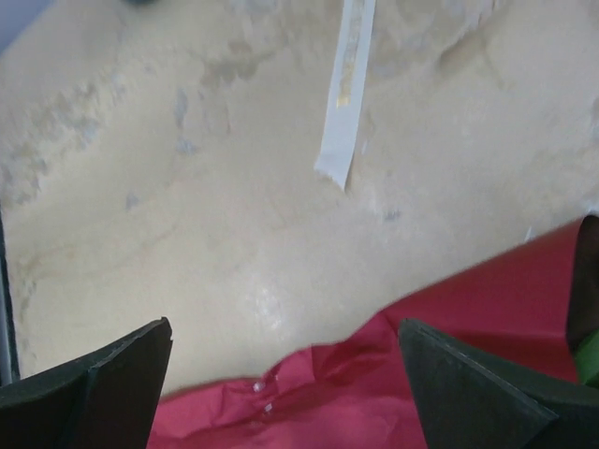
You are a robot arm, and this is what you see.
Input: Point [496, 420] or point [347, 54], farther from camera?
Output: point [347, 54]
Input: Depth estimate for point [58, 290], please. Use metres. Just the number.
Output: 0.377
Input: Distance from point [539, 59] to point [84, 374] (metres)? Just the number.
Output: 0.276
